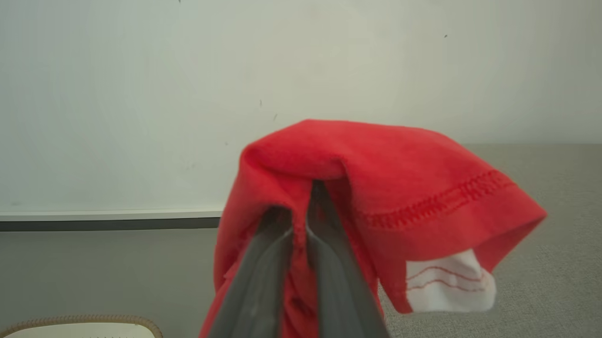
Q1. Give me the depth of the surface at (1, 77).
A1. 631 millimeters.

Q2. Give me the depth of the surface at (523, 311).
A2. 259 millimeters.

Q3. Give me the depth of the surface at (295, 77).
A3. 630 millimeters.

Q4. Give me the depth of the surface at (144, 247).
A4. 770 millimeters.

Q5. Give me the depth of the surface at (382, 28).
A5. 577 millimeters.

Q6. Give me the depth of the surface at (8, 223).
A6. 810 millimeters.

